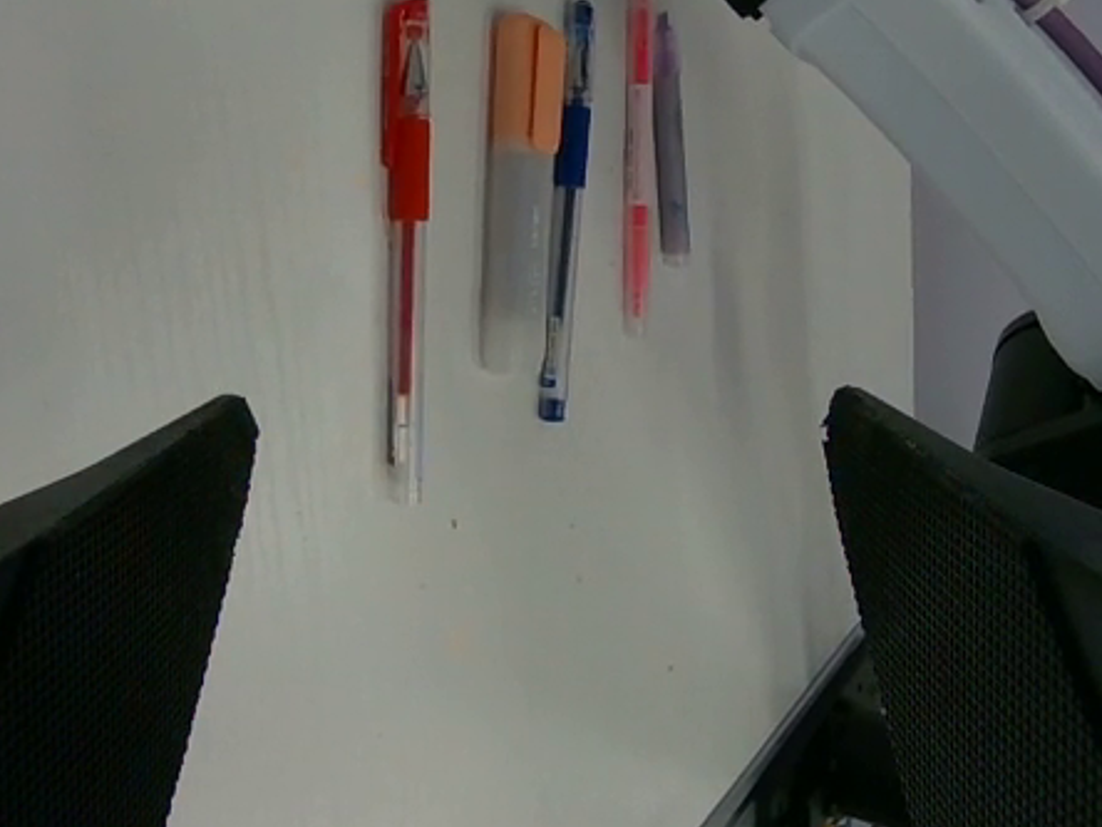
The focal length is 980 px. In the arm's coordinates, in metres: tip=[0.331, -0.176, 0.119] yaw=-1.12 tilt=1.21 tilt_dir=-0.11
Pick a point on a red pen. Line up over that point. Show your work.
Red pen: at (405, 70)
Going straight down, the gripper lands at: (120, 389)
Error right in the image: about 0.082 m
Error up in the image: about 0.087 m
Image right, in the arm's axes = (cos(yaw), sin(yaw)) = (cos(-1.12), sin(-1.12)) = (0.436, -0.900)
Image up, in the arm's axes = (-sin(yaw), cos(yaw)) = (0.900, 0.436)
Move = error right * image right + error up * image up = 0.082 * (0.436, -0.900) + 0.087 * (0.900, 0.436) = (0.114, -0.036) m
New position = tip + move = (0.331, -0.176) + (0.114, -0.036) = (0.445, -0.212) m
Length of the move = sqrt(0.114^2 + (-0.036)^2) = 0.120 m
Lined up before moving (within 0.02 m)? 0.120 >= 0.02, so no
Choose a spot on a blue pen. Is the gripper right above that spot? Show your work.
Blue pen: at (582, 16)
Going straight down, the gripper lands at: (120, 389)
Error right in the image: about 0.172 m
Error up in the image: about 0.127 m
Image right, in the arm's axes = (cos(yaw), sin(yaw)) = (cos(-1.12), sin(-1.12)) = (0.436, -0.900)
Image up, in the arm's axes = (-sin(yaw), cos(yaw)) = (0.900, 0.436)
Move = error right * image right + error up * image up = 0.172 * (0.436, -0.900) + 0.127 * (0.900, 0.436) = (0.189, -0.099) m
New position = tip + move = (0.331, -0.176) + (0.189, -0.099) = (0.520, -0.275) m
Length of the move = sqrt(0.189^2 + (-0.099)^2) = 0.213 m
Lined up (within 0.02 m)? 0.213 >= 0.02, so no
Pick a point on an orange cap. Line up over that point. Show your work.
Orange cap: at (532, 50)
Going straight down, the gripper lands at: (120, 389)
Error right in the image: about 0.132 m
Error up in the image: about 0.103 m
Image right, in the arm's axes = (cos(yaw), sin(yaw)) = (cos(-1.12), sin(-1.12)) = (0.436, -0.900)
Image up, in the arm's axes = (-sin(yaw), cos(yaw)) = (0.900, 0.436)
Move = error right * image right + error up * image up = 0.132 * (0.436, -0.900) + 0.103 * (0.900, 0.436) = (0.150, -0.074) m
New position = tip + move = (0.331, -0.176) + (0.150, -0.074) = (0.481, -0.250) m
Length of the move = sqrt(0.150^2 + (-0.074)^2) = 0.167 m
Lined up before moving (within 0.02 m)? 0.167 >= 0.02, so no
